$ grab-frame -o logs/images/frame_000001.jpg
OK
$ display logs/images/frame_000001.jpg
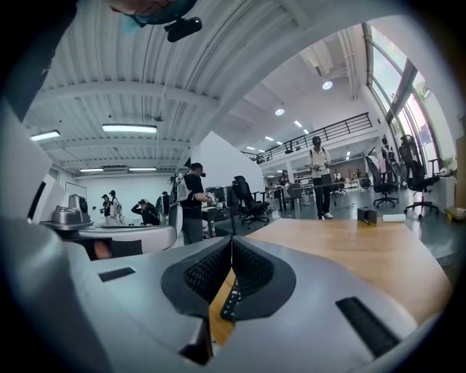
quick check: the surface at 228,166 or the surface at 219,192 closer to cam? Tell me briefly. It looks like the surface at 219,192 is nearer.
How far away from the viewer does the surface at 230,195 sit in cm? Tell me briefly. Close to 393 centimetres.
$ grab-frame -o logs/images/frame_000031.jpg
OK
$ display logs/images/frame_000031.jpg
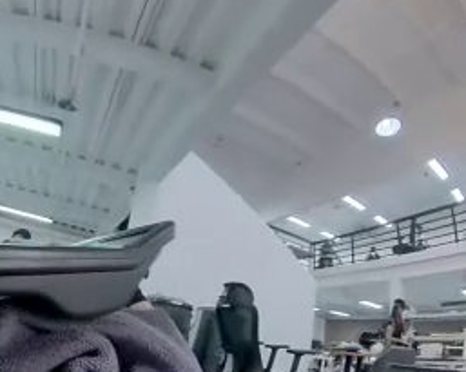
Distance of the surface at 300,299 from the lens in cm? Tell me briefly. 499 centimetres, roughly.
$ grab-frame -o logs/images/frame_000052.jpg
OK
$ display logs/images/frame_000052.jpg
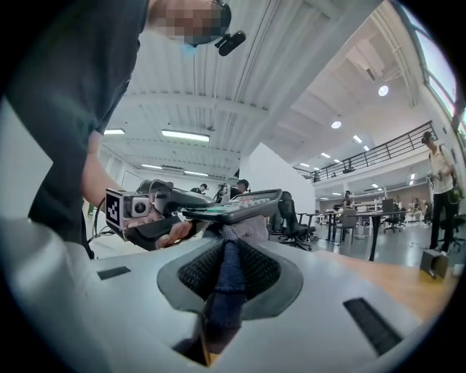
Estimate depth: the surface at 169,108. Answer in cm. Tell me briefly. Roughly 196 centimetres.
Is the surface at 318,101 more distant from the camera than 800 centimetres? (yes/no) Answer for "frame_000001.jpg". no
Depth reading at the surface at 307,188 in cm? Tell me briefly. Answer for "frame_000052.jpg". I'd estimate 446 centimetres.
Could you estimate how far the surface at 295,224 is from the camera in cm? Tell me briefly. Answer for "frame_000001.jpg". 84 centimetres, roughly.
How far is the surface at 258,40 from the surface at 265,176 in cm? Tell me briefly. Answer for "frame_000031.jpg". Roughly 659 centimetres in a straight line.
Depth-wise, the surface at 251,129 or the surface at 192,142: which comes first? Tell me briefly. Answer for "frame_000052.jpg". Looks like the surface at 251,129.
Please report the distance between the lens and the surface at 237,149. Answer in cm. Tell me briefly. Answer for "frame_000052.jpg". About 361 centimetres.
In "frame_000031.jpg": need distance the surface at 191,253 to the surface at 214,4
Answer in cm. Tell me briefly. Estimated: 276 centimetres.
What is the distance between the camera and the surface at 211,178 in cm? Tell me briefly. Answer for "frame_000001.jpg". Depth: 359 centimetres.
